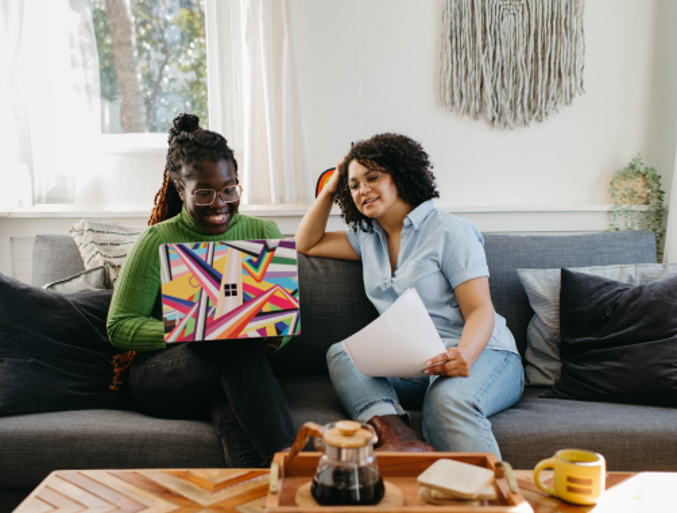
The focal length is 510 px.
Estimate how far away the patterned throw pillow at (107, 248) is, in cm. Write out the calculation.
Edge pixels: (143, 227), (112, 286)
Physical span ≈ 22.6 cm
Span in the image = √((143 − 112)² + (286 − 227)²) = 67 px
Distance = focal length × physical span ÷ span in the image = 510 × 22.6 ÷ 67 = 172.0 cm
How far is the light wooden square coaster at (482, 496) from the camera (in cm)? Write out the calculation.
Edge pixels: (419, 492), (496, 492)
Physical span ≈ 11.4 cm
Span in the image = 496 − 419 = 77 px
Distance = focal length × physical span ÷ span in the image = 510 × 11.4 ÷ 77 = 75.5 cm
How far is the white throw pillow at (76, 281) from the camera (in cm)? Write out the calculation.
Edge pixels: (43, 288), (110, 268)
Physical span ≈ 22.6 cm
Span in the image = √((110 − 43)² + (288 − 268)²) = 70 px
Distance = focal length × physical span ÷ span in the image = 510 × 22.6 ÷ 70 = 164.7 cm
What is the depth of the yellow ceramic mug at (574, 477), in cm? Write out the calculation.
Edge pixels: (533, 476), (605, 476)
Physical span ≈ 11.5 cm
Span in the image = 605 − 533 = 72 px
Distance = focal length × physical span ÷ span in the image = 510 × 11.5 ÷ 72 = 81.5 cm
